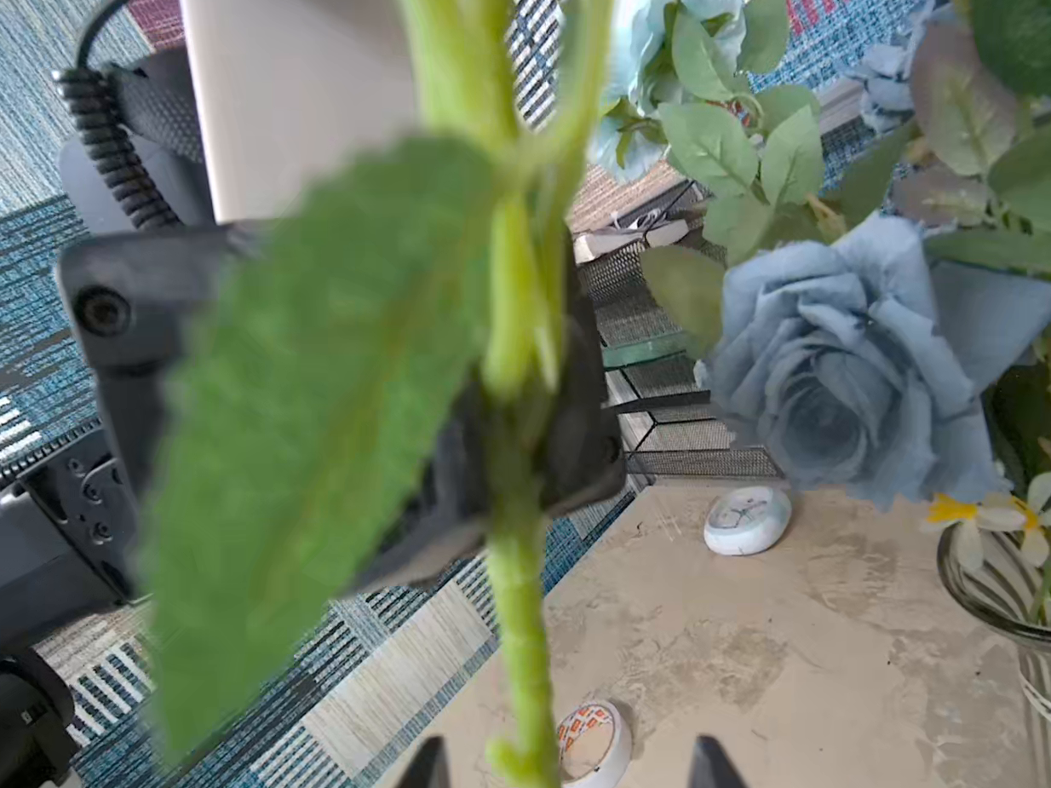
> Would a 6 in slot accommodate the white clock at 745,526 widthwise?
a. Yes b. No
a
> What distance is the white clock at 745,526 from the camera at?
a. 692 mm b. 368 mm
a
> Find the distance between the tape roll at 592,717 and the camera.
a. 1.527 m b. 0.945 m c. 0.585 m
c
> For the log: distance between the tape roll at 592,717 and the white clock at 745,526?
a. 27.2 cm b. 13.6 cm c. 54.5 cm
a
